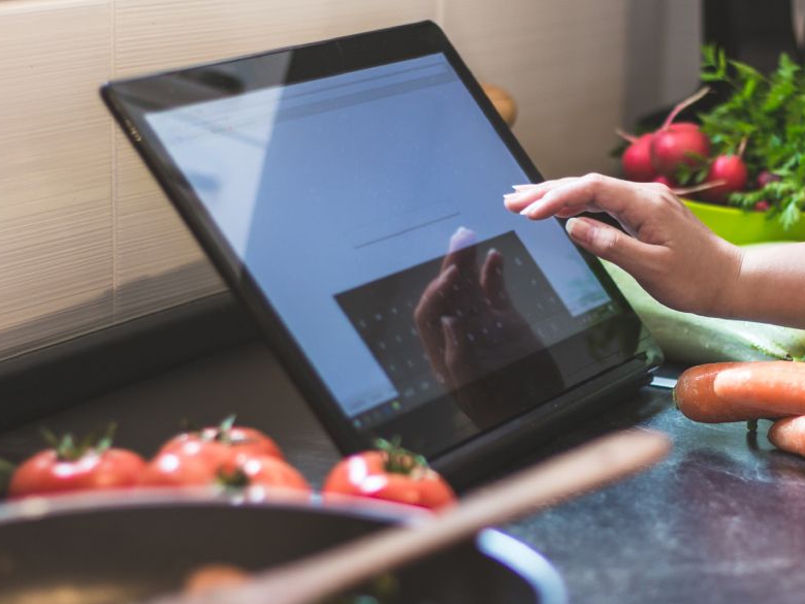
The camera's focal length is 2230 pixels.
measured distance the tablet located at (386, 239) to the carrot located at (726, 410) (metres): 0.23
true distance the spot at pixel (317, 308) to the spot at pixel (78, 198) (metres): 0.22
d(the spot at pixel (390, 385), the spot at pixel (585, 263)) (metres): 0.20
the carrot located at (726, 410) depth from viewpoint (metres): 1.30
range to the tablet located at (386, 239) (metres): 1.23
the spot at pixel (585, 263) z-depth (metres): 1.35
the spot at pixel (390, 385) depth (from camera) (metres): 1.19
